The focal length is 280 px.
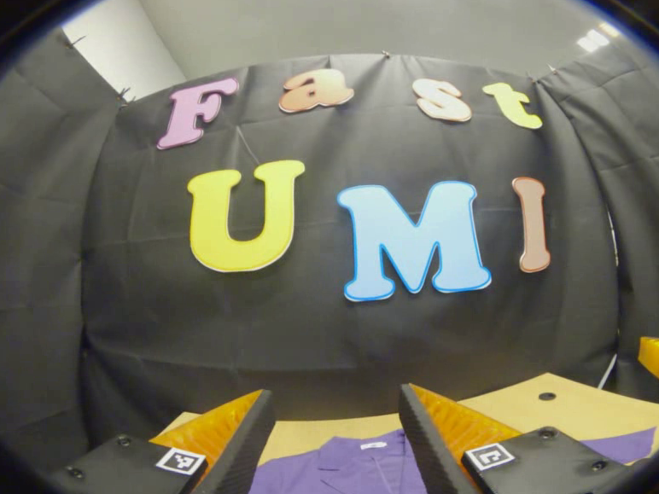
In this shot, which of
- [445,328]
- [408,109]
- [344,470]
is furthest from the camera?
[408,109]

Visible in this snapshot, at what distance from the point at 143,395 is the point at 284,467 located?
639mm

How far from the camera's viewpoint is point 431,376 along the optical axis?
64.9 centimetres

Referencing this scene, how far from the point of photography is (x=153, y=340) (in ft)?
2.249

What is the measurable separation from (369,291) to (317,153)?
0.480 m

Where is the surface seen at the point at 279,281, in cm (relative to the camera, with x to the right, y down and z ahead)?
(-13.2, 10.3, 70.2)

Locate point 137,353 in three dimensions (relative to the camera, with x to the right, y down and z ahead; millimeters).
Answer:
(-652, 389, 681)

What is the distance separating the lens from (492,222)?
690 mm

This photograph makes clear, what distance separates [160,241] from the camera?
28.98 inches

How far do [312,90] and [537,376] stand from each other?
1.409m

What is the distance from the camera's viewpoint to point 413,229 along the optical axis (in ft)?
2.285

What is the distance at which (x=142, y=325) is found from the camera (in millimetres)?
693

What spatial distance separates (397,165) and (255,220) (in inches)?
17.78

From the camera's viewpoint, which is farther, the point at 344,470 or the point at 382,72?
the point at 382,72

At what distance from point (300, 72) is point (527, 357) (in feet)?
4.702

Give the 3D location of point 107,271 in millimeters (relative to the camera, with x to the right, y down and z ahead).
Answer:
(-789, 79, 727)

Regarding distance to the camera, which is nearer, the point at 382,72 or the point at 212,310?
the point at 212,310

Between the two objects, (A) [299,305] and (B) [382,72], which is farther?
(B) [382,72]

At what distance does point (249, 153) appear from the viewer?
0.804m

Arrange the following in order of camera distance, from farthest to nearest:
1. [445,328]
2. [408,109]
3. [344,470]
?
[408,109], [445,328], [344,470]

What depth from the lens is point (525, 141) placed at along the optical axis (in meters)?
0.724

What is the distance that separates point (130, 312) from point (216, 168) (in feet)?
2.004

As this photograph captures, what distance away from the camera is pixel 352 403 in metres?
0.651
